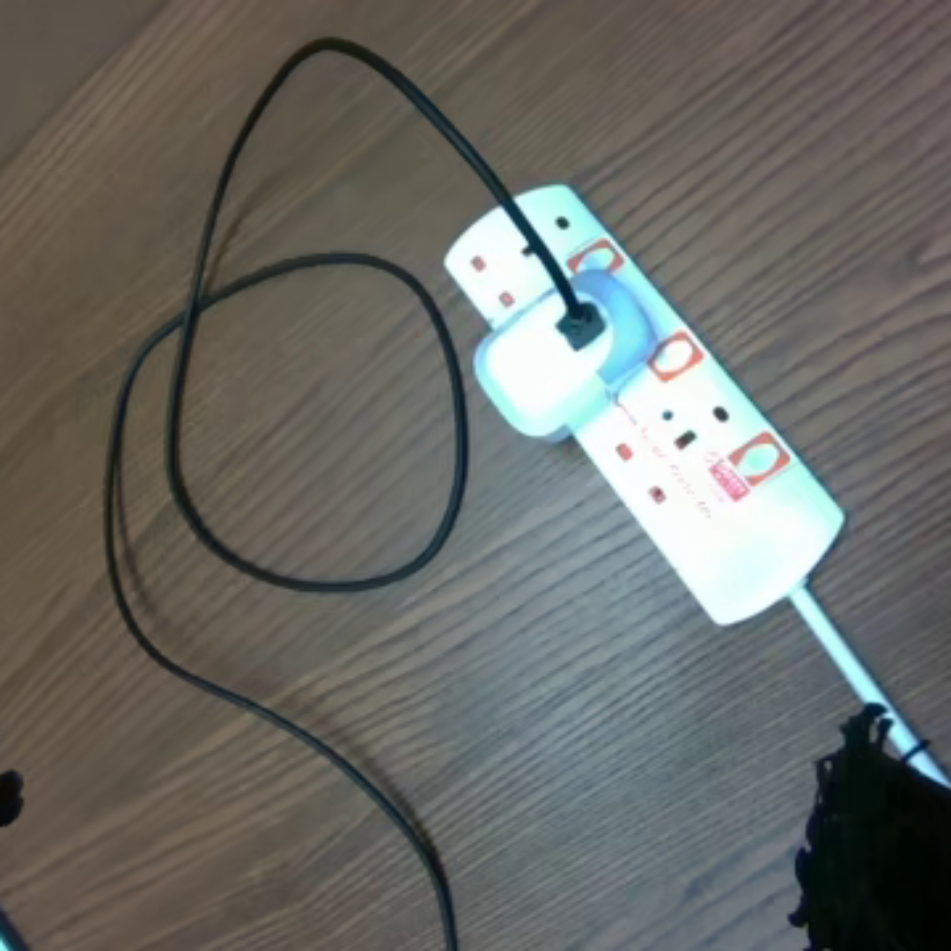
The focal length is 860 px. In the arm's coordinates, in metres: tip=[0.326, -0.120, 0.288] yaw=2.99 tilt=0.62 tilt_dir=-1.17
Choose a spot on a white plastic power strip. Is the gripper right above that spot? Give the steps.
White plastic power strip: pixel (740, 516)
Spot straight below the gripper: (646, 610)
Offset right in the picture ≈ 0.039 m
Offset up in the picture ≈ 0.039 m
Picture right, in the arm's axes = (cos(yaw), sin(yaw)) = (cos(2.99), sin(2.99)) = (-0.989, 0.151)
Picture up, in the arm's axes = (-sin(yaw), cos(yaw)) = (-0.151, -0.989)
Move = offset right × picture right + offset up × picture up = 0.039 × (-0.989, 0.151) + 0.039 × (-0.151, -0.989) = (-0.044, -0.033) m
Target = tip + move = (0.326, -0.120) + (-0.044, -0.033) = (0.282, -0.153) m
Distance to move = √((-0.044)² + (-0.033)²) = 0.055 m
Lined up (within 0.02 m)? 0.055 ≥ 0.02, so no
